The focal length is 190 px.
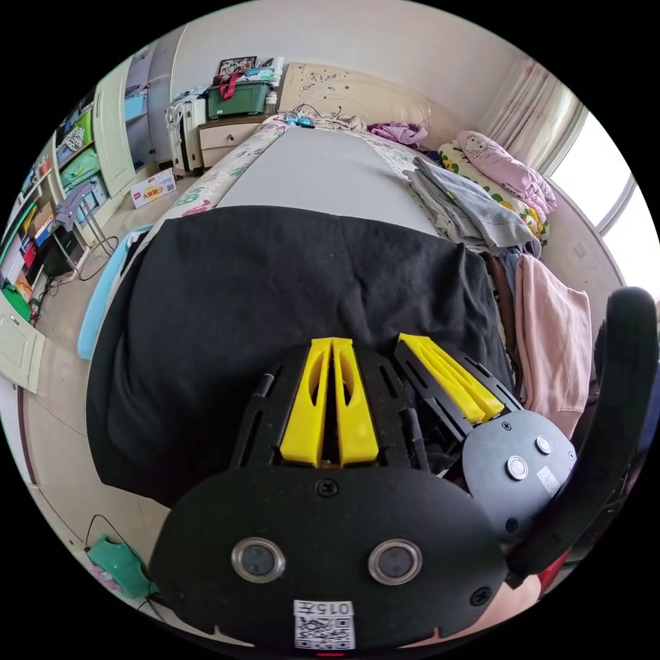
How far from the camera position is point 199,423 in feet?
0.415

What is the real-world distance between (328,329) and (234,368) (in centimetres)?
9.4

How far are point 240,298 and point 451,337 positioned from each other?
251 millimetres

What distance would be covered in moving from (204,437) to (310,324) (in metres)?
0.140

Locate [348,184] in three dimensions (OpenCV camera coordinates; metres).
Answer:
(0.039, -0.363, 0.381)

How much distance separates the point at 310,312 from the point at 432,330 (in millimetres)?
151

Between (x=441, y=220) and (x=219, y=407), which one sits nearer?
(x=219, y=407)

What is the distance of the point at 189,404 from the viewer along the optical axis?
12.9 centimetres

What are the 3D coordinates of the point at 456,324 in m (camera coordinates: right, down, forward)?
(0.165, -0.014, 0.225)

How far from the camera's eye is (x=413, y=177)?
1.521 ft

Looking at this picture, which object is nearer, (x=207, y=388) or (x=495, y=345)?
(x=207, y=388)

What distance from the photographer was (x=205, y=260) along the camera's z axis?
18.6cm

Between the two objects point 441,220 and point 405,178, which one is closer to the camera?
point 441,220

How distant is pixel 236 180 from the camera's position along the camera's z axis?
341 mm

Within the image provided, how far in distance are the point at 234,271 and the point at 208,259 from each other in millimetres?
43

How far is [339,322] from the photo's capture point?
195 mm

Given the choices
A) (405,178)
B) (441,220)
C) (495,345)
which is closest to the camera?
(495,345)

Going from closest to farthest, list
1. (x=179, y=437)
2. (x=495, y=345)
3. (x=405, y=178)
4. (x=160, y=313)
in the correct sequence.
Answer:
(x=179, y=437) → (x=160, y=313) → (x=495, y=345) → (x=405, y=178)

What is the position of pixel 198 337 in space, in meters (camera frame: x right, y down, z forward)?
(-0.123, 0.002, 0.152)

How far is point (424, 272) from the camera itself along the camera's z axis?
0.831 feet

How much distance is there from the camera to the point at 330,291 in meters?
0.204

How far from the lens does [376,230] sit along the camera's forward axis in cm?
27.0

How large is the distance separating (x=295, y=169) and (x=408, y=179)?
0.417 m
